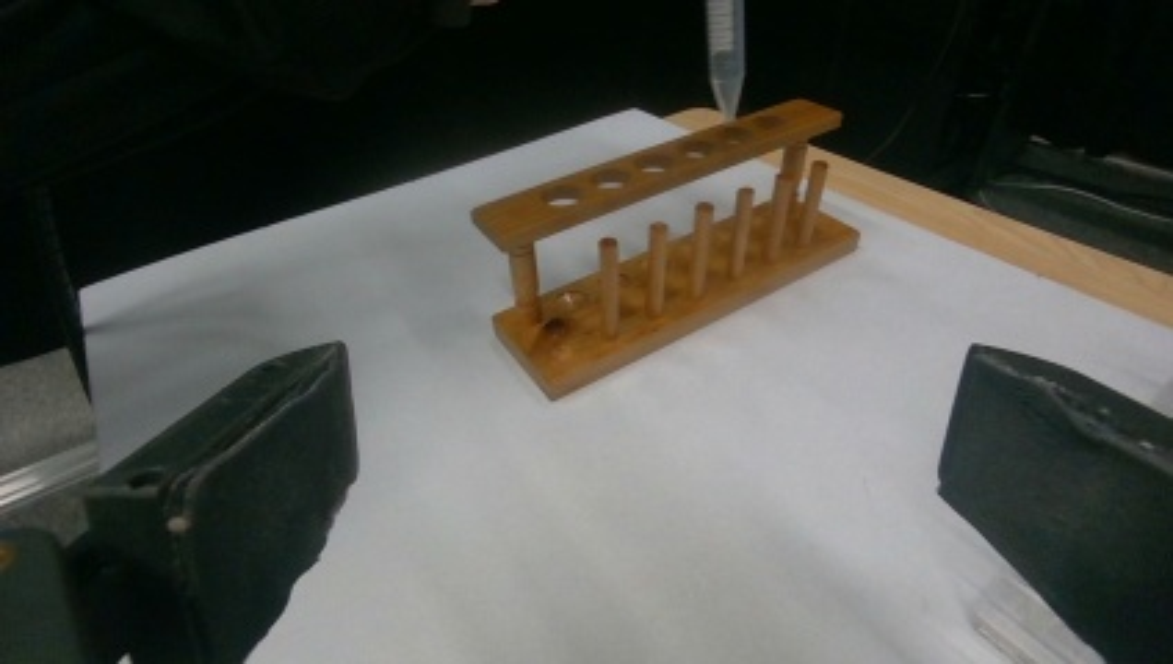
I'm curious how long the wooden peg rack located at [585, 327] is. -> 19.3 centimeters
How wide do my fingers need to spread to hold the wooden peg rack located at [585, 327]? -> 10.3 centimeters
Find the depth of the wooden peg rack located at [585, 327]. -> 33.5 centimeters
